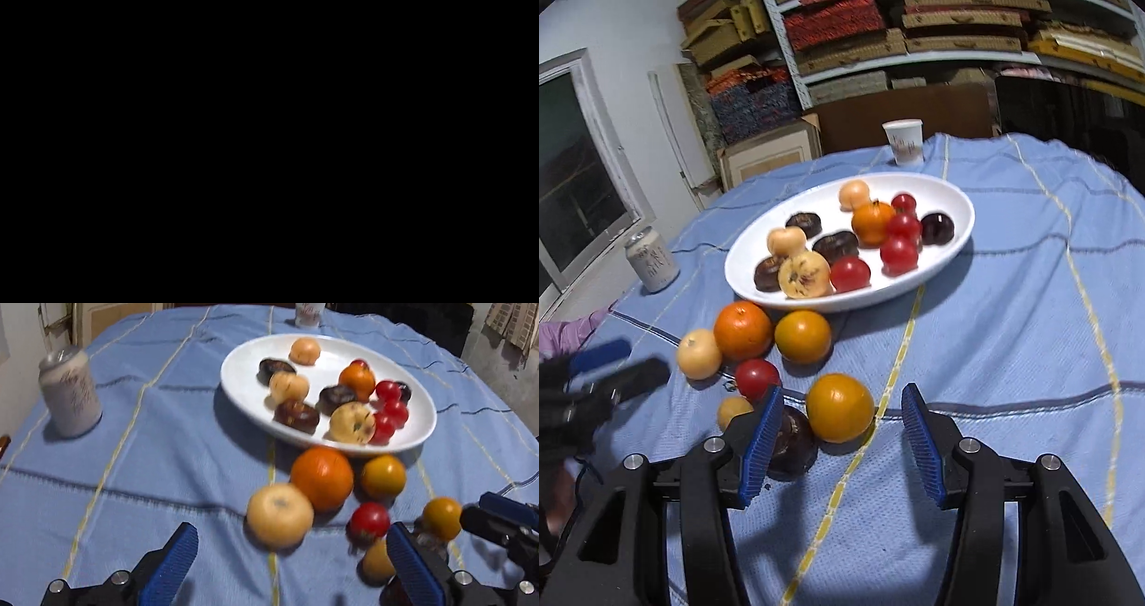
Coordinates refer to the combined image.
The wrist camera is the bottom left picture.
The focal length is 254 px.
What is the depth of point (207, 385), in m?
0.29
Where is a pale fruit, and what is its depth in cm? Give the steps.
Location: (281, 515)
Opposite edges: (262, 487), (297, 544)
Size in pixels = √((297 − 262)² + (544 − 487)²) = 67 px
True size ≈ 4.3 cm
Depth = focal length × true size ÷ size in pixels = 254 × 4.3 ÷ 67 = 16.3 cm
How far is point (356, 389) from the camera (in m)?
0.28
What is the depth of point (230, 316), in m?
0.51
